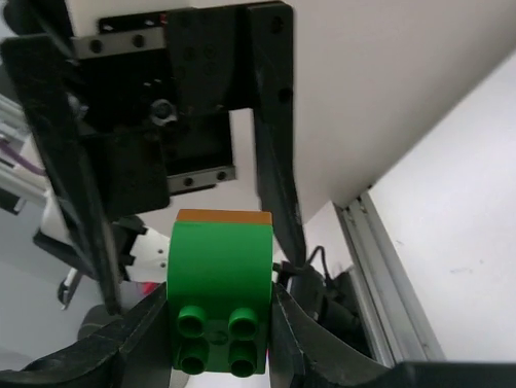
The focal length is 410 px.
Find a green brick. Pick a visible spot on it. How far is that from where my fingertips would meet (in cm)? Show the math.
Where the fingertips would meet: pixel (221, 290), depth ≈ 14.9 cm
Green brick: pixel (219, 293), depth ≈ 12.1 cm
Ahead = object depth - fingertip depth = 12.1 - 14.9 = -2.8 cm
Right of the fingertips ≈ 0.0 cm
Down from the fingertips ≈ -0.3 cm
Distance = sqrt(ahead^2 + right^2 + down^2) = sqrt((-2.8)^2 + 0.0^2 + (-0.3)^2) = 2.8 cm
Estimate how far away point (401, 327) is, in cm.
52.2
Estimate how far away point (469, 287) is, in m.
0.466
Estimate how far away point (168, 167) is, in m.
0.236
